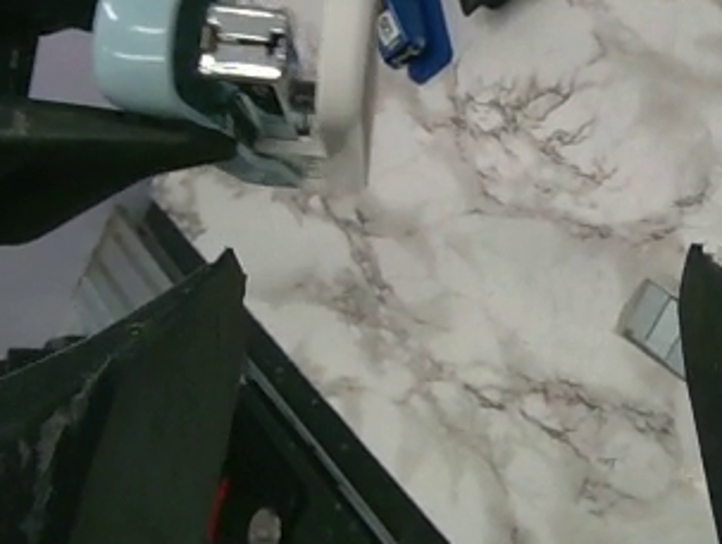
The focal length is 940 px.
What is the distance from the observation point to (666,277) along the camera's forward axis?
1.331 feet

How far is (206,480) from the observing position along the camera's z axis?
5.40 inches

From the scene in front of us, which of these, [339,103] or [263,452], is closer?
[339,103]

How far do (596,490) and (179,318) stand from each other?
0.328 m

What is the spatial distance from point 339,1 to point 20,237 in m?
0.103

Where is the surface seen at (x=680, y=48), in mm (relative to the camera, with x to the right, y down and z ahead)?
(151, -105, 422)

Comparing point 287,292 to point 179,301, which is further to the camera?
point 287,292

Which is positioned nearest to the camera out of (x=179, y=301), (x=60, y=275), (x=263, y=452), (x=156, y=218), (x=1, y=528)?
(x=1, y=528)

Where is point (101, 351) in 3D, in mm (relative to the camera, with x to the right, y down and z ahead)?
(-29, 9, 112)

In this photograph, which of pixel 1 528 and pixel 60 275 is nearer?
pixel 1 528

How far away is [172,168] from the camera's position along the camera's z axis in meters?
0.198

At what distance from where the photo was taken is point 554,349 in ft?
1.471

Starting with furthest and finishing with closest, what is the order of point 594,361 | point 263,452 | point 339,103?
point 263,452
point 594,361
point 339,103

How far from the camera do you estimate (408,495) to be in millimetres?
506

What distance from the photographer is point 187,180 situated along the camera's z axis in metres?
0.773

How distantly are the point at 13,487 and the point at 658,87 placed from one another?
394 mm

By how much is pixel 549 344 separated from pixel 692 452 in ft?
0.303

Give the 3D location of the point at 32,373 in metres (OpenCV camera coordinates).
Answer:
(-0.035, 0.011, 0.109)

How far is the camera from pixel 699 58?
1.351 ft

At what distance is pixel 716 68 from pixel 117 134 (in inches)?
12.18

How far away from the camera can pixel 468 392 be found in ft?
1.599

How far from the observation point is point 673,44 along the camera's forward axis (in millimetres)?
424

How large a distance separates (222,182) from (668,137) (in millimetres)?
397
